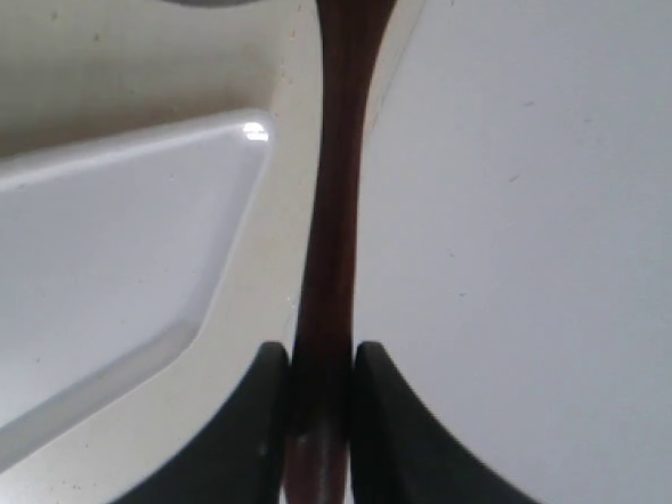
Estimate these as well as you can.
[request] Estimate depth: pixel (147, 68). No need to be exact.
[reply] approximately 8 inches
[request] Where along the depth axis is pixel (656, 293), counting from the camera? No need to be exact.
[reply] approximately 14 inches
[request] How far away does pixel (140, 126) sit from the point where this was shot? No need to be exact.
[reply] approximately 9 inches
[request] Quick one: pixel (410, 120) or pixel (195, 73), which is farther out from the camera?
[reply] pixel (410, 120)
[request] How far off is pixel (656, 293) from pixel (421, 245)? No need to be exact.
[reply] approximately 6 inches
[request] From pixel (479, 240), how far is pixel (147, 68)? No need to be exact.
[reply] approximately 11 inches
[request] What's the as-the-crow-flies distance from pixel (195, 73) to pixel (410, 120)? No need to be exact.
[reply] approximately 8 inches
